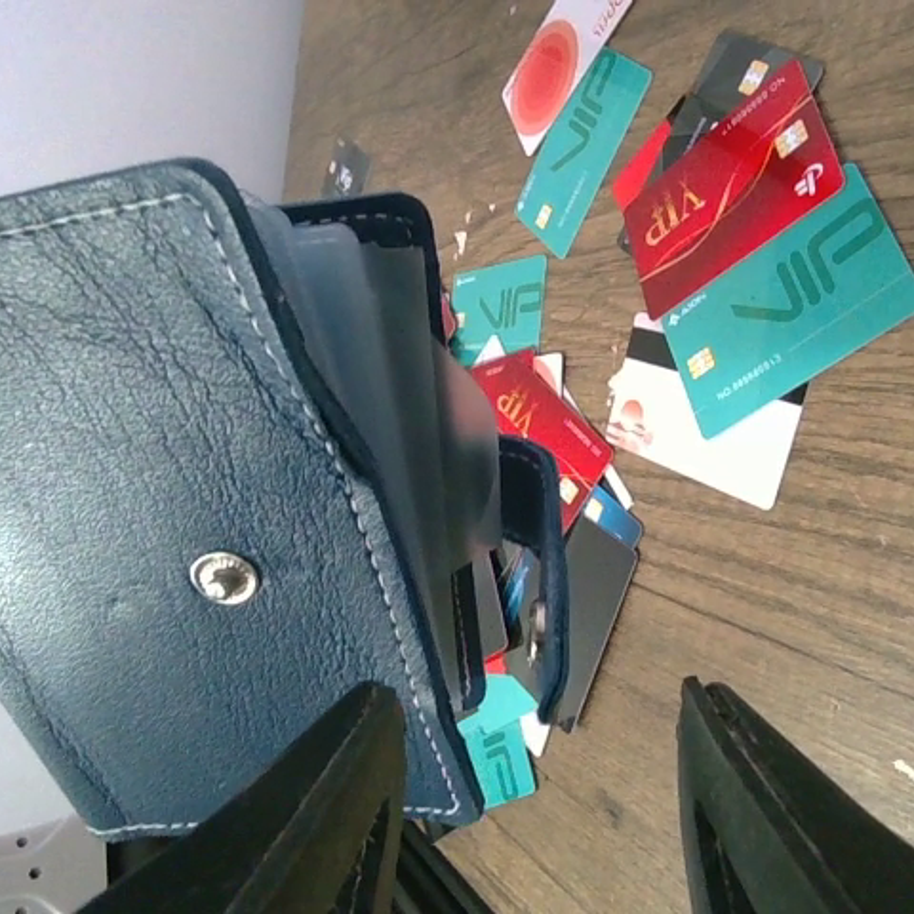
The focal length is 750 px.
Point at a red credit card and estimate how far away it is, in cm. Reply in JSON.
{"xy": [764, 170], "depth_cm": 25.0}
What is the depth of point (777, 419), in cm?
24.1
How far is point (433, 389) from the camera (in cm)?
11.0
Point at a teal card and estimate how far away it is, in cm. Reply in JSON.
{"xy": [827, 286], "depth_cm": 22.9}
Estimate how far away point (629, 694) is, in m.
0.289
